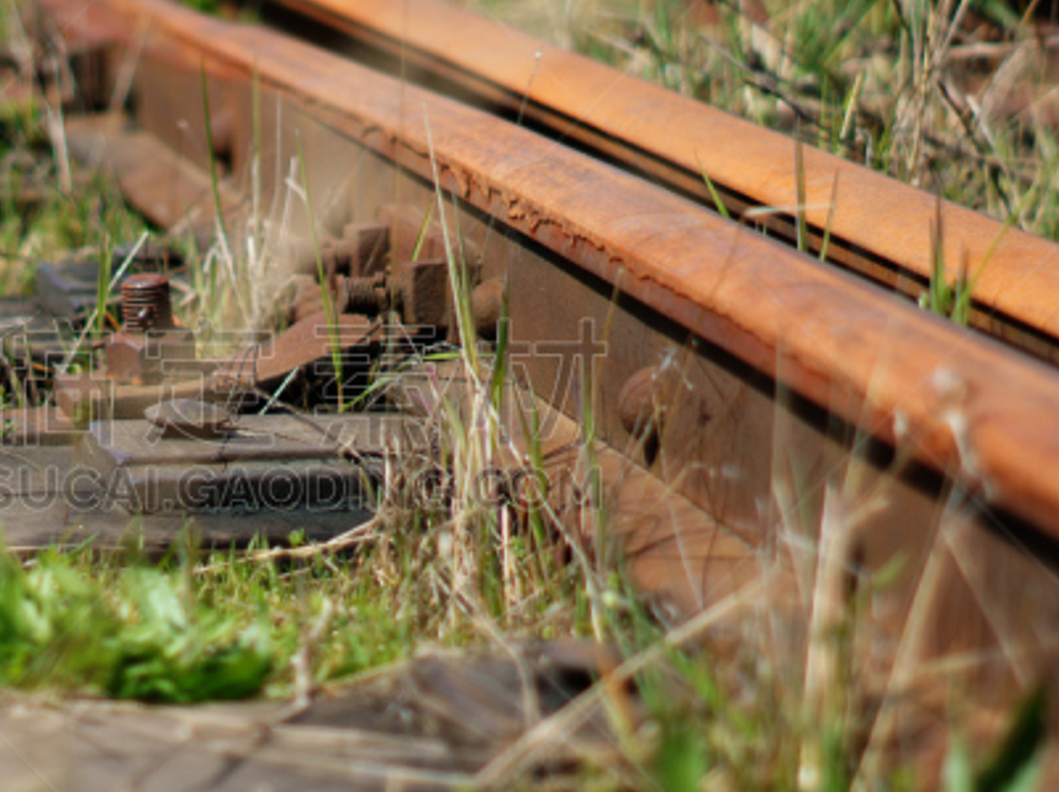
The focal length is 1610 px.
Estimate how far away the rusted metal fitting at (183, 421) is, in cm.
234.6
